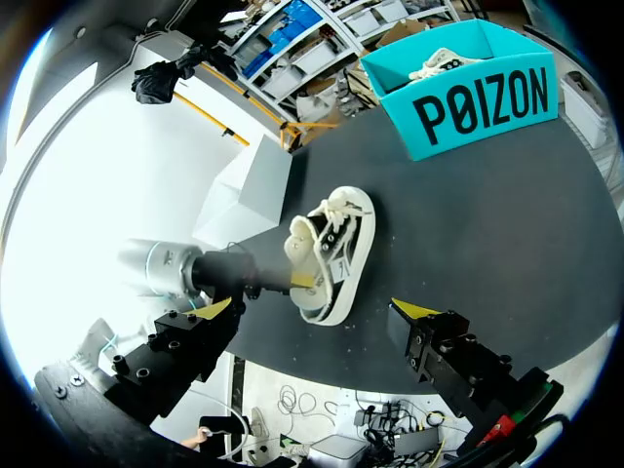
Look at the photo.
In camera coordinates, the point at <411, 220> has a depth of 31.6 cm.
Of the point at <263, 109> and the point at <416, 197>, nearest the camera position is the point at <416, 197>.
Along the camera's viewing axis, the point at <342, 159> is 51.3 cm out.
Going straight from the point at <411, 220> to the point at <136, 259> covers 47.6 cm.
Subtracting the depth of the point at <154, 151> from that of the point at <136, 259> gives -103.5 cm.
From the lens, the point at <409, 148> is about 33.0 cm away.
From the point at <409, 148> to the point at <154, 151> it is 188.3 cm.
